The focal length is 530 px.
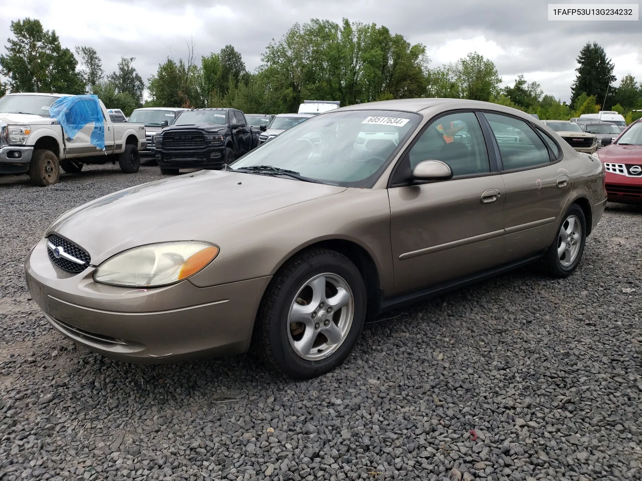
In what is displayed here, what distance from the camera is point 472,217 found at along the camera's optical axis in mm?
3559

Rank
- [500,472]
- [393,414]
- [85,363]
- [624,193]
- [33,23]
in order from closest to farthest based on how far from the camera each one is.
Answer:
1. [500,472]
2. [393,414]
3. [85,363]
4. [624,193]
5. [33,23]

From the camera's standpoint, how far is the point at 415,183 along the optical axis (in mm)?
3240

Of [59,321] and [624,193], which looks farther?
[624,193]

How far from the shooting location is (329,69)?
204ft

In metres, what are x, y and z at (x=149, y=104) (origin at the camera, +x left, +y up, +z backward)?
(23.23, 18.35, -71.69)

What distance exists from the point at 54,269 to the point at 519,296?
3344 mm

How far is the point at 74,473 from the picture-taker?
7.06 feet

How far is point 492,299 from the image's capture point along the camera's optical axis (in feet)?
13.7

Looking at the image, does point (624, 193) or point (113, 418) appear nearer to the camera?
point (113, 418)

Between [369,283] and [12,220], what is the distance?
666cm

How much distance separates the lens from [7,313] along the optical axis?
153 inches

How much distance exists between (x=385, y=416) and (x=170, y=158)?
39.7 feet

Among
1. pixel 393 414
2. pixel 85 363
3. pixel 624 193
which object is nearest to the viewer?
pixel 393 414

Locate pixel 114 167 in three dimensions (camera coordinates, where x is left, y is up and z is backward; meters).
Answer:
(6.57, 2.33, -16.89)

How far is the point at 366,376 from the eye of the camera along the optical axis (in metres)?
2.94

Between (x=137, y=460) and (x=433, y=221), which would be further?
(x=433, y=221)

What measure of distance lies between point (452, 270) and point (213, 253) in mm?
1744

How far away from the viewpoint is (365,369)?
302cm

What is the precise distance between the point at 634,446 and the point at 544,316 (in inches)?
62.3

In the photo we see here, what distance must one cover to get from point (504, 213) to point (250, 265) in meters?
2.11

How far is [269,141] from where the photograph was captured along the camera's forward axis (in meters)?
4.21

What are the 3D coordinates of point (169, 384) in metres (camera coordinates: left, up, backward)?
(0.81, -0.77, -2.84)
